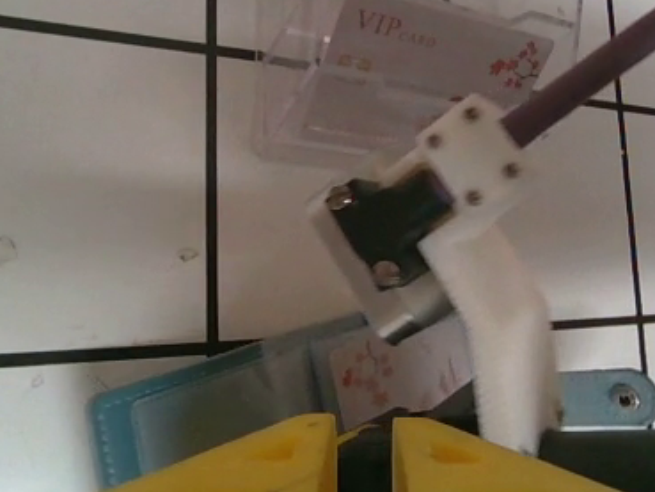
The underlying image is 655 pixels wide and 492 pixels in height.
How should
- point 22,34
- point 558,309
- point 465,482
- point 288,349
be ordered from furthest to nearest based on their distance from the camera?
point 558,309
point 288,349
point 22,34
point 465,482

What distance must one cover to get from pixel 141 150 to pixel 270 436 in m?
0.159

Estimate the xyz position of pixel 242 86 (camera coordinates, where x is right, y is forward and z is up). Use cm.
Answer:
(-3.0, 24.2, 5.6)

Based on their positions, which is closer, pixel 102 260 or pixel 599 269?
pixel 102 260

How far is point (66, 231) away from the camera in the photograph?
21.4cm

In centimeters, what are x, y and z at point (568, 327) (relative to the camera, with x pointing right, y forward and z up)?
(10.3, 29.8, -3.5)

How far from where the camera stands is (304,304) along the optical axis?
24.6cm

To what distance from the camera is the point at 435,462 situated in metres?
0.078

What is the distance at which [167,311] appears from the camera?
225mm

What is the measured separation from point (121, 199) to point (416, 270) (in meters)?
0.113

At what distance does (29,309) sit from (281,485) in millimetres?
158

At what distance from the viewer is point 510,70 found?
0.250 meters

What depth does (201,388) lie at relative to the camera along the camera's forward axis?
0.222 meters

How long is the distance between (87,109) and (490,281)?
14.2cm

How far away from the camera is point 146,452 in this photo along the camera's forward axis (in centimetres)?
21.3

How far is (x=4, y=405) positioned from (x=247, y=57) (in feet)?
0.438

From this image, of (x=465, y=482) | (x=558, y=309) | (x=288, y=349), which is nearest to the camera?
(x=465, y=482)

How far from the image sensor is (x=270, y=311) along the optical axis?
0.789 feet

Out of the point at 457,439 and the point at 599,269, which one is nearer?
the point at 457,439

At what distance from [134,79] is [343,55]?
0.068 metres

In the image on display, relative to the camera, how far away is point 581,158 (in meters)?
0.311

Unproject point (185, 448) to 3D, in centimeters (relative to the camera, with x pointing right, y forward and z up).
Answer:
(-4.3, 21.8, -6.1)

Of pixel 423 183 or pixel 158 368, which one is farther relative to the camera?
pixel 158 368
